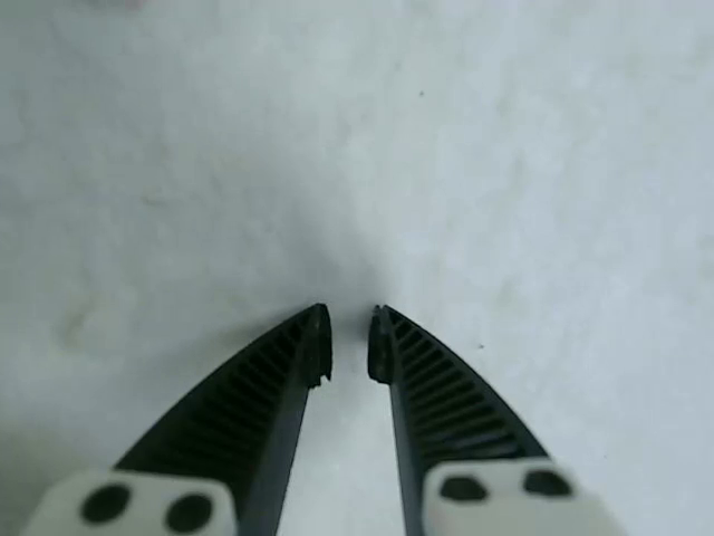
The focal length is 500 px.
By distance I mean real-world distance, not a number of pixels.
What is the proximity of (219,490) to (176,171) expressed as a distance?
81 millimetres

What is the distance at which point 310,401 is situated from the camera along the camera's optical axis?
14.9 centimetres

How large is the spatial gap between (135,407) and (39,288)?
0.039 meters

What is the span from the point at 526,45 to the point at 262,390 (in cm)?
10.9

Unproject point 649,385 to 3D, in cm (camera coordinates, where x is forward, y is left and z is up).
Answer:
(16.6, -9.3, -3.9)

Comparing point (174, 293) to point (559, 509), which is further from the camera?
point (174, 293)

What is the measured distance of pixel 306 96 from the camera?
4.94 inches

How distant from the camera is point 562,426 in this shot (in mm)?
168

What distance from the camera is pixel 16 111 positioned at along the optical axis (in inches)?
4.63

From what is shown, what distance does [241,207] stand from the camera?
0.431 ft

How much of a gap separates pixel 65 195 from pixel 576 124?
0.136 metres

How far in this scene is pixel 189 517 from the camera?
0.240 ft

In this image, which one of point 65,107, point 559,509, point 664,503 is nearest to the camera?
point 559,509

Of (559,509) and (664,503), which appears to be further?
(664,503)

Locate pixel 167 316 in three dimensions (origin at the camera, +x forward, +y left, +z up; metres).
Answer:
(0.134, 0.053, -0.013)

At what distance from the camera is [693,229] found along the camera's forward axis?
156 millimetres

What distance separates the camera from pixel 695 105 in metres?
0.146

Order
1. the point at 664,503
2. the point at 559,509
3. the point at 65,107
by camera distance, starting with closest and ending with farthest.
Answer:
the point at 559,509
the point at 65,107
the point at 664,503

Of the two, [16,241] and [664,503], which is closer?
[16,241]

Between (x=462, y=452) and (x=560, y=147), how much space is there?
0.094m

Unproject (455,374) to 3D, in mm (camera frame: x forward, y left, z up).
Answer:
(106, -19, -23)

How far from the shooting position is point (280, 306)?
0.450 ft
